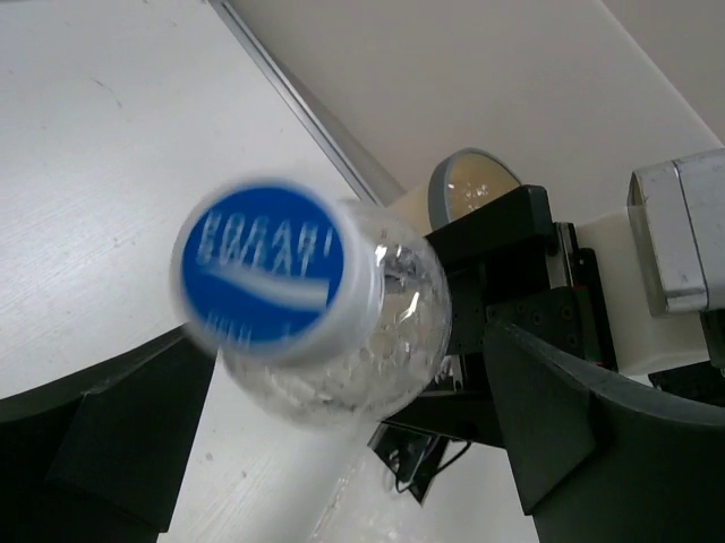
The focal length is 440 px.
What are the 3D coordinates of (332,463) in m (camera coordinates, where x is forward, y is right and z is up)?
(0.569, -0.043, -0.239)

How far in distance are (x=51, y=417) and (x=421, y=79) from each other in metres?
0.747

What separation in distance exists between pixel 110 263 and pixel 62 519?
46.3cm

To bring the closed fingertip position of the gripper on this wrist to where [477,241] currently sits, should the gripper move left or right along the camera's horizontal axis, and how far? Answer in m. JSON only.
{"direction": "right", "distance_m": 0.052}

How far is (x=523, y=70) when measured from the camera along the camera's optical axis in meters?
0.656

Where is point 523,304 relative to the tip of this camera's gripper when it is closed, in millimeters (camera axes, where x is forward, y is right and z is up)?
(33, 71, 5)

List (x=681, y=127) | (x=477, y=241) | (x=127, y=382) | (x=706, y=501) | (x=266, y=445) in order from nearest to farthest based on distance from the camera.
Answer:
(x=706, y=501), (x=127, y=382), (x=477, y=241), (x=266, y=445), (x=681, y=127)

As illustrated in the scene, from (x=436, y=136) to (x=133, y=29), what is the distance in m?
0.477

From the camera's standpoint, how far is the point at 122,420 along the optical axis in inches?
3.73

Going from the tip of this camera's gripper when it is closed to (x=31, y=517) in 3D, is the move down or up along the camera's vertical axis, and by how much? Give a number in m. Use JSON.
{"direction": "down", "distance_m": 0.023}

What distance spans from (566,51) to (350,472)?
0.656 m

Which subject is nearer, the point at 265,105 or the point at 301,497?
the point at 301,497

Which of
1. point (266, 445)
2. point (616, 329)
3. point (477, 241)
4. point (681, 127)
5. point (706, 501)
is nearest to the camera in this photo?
point (706, 501)

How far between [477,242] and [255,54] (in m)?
0.702

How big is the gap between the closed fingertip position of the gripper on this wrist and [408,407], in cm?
6.5

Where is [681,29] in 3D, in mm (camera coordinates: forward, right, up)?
(576, 414, 325)

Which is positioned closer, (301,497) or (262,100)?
(301,497)

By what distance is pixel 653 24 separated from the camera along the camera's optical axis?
58.1 centimetres

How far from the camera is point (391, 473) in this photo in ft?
2.039

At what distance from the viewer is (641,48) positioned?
59.8cm

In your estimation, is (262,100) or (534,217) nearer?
(534,217)

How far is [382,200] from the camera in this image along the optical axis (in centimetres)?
82.9

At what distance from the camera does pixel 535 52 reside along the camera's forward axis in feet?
2.097

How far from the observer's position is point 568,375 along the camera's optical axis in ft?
0.299

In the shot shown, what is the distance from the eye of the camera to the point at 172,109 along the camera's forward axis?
1.952ft

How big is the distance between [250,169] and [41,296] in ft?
1.044

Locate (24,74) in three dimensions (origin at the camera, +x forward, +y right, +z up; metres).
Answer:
(0.488, -0.379, 0.227)
